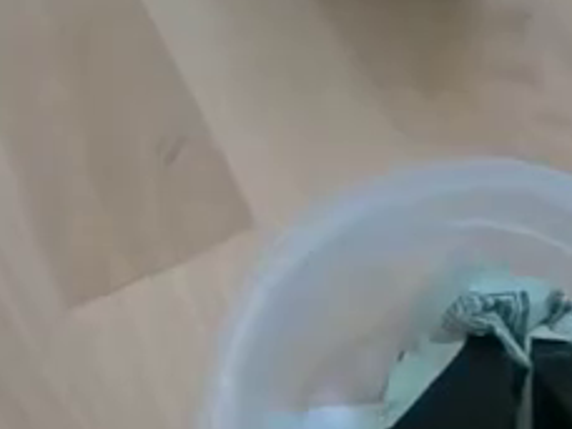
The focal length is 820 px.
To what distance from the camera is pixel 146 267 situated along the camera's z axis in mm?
206

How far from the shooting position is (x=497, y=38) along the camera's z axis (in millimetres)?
244

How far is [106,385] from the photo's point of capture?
0.636 ft

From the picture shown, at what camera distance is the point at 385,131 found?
227 millimetres

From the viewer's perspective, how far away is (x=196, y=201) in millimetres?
214

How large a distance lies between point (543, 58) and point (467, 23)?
26 millimetres

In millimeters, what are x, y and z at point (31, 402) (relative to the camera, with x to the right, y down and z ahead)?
(-55, 42, 191)

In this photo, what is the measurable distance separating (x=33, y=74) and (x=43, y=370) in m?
0.079

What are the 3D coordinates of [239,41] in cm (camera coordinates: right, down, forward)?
(-1.2, -4.9, 23.6)

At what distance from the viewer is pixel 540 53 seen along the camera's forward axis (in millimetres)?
242

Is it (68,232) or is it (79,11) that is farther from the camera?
(79,11)

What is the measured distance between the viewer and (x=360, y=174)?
0.220 m

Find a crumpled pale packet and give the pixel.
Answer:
(510,312)

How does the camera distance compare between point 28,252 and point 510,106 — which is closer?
point 28,252

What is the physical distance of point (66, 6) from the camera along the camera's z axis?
0.237m

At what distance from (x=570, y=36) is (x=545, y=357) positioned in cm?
17.9

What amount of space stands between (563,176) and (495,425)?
0.162 metres

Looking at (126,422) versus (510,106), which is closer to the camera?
(126,422)
